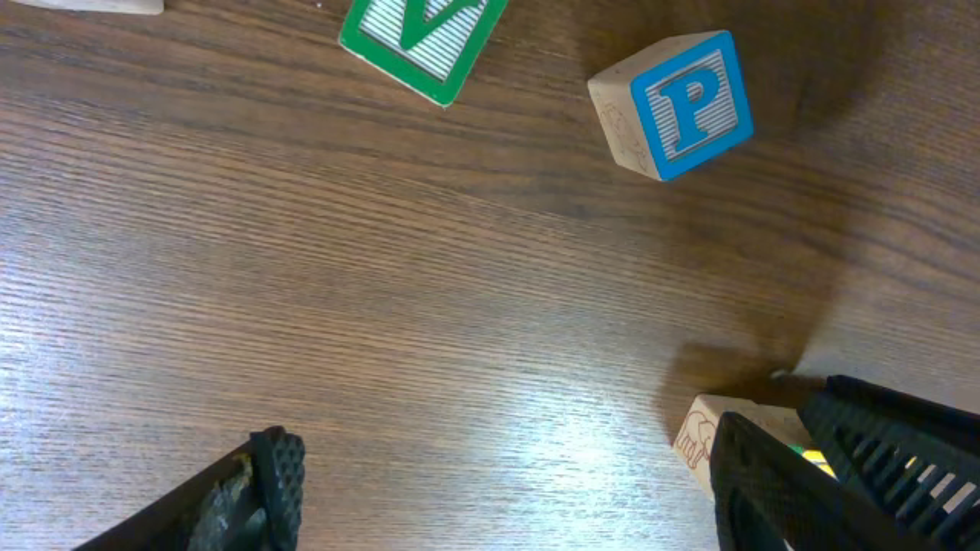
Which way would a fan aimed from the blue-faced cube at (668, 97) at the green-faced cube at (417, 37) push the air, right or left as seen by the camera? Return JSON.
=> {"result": "left"}
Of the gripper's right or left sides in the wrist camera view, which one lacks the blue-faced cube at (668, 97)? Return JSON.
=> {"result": "left"}
